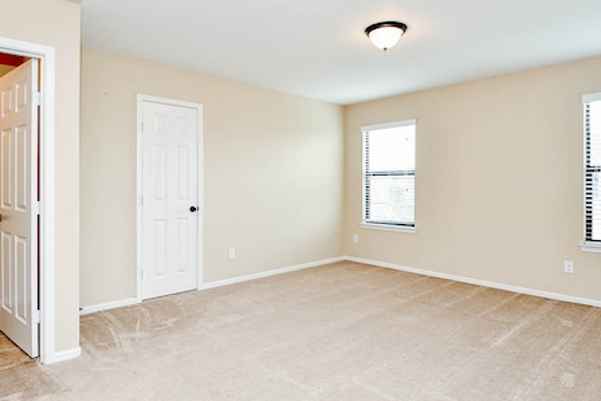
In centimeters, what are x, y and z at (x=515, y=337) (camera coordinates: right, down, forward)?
(175, 111, 336)

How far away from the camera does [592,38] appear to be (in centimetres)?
356

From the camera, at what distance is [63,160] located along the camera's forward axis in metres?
2.74

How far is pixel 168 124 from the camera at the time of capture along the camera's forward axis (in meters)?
4.37

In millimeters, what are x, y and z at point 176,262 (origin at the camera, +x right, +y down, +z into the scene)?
(-1420, 698, 4482)

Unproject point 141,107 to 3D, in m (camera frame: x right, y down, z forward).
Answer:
(-1.70, -0.99, 4.13)

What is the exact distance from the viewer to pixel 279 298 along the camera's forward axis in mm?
4365

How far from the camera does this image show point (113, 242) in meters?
3.99

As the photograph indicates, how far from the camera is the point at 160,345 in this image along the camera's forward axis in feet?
10.1

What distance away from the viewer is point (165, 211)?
4.38 meters

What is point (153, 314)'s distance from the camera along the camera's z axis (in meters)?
3.80

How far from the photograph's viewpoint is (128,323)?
3.53 m

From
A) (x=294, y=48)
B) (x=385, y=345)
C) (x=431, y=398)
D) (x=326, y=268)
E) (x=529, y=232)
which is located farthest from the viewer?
(x=326, y=268)

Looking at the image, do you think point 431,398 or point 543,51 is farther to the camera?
point 543,51

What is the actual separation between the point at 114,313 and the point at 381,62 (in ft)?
12.2

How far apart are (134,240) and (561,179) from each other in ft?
15.1

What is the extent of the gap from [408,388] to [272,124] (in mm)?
3821

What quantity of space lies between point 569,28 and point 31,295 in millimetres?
4673

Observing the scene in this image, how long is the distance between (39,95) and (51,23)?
51 cm

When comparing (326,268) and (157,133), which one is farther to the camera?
(326,268)

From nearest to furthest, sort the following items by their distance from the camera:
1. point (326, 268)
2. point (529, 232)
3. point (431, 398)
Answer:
point (431, 398)
point (529, 232)
point (326, 268)

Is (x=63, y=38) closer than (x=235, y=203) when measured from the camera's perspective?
Yes

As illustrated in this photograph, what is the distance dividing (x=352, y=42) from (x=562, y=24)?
168 centimetres
